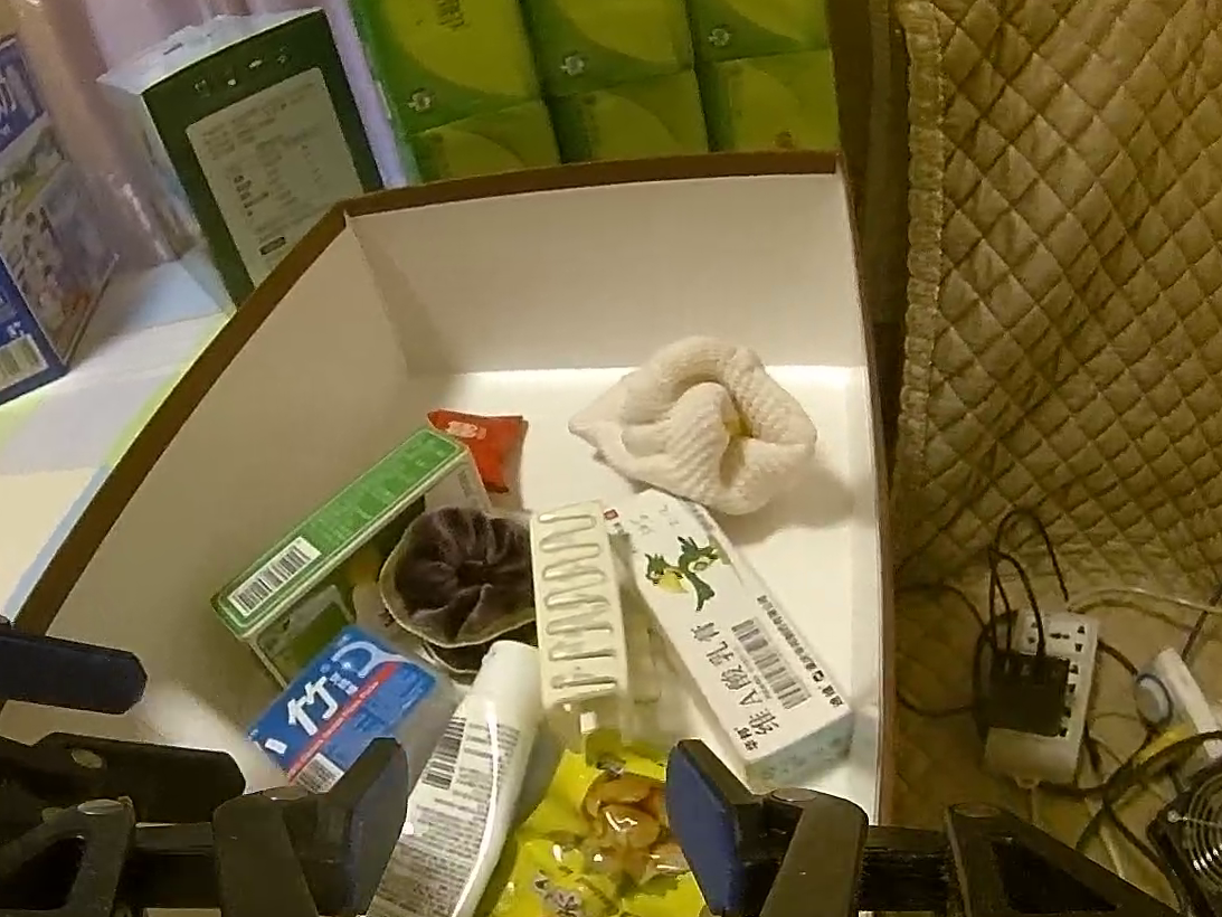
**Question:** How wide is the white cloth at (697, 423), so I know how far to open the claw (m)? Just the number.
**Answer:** 0.07

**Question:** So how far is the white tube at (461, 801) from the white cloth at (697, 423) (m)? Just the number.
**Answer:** 0.16

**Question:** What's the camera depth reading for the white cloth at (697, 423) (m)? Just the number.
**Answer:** 0.31

